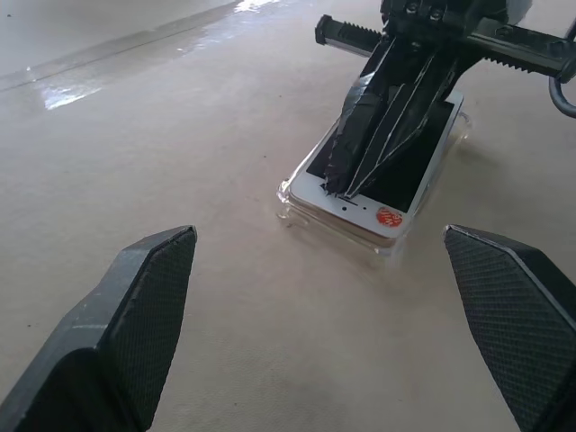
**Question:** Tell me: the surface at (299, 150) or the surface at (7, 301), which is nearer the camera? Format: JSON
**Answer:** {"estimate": "surface at (7, 301)"}

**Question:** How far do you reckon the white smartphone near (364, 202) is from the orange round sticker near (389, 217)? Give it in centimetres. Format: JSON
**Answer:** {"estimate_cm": 1.2}

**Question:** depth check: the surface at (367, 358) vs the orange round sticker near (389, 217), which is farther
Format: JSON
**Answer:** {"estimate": "orange round sticker near (389, 217)"}

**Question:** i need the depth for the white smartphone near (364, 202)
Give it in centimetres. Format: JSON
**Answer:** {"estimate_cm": 15.5}

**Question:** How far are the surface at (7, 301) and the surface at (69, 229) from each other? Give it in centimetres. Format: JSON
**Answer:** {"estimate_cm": 3.5}

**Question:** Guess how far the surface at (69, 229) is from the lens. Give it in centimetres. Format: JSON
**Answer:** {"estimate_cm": 14.7}

